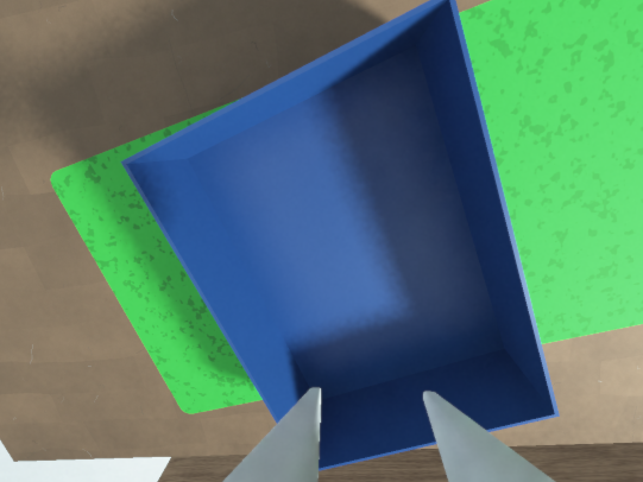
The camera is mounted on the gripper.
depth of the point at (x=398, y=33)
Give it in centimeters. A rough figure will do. 17 centimeters
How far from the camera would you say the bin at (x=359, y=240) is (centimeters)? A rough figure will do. 26 centimeters
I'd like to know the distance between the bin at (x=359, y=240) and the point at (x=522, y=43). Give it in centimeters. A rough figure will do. 17 centimeters
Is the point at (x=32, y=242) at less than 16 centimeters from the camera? No
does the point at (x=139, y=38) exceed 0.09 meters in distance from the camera Yes
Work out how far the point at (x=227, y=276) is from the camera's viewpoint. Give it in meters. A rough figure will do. 0.24 meters
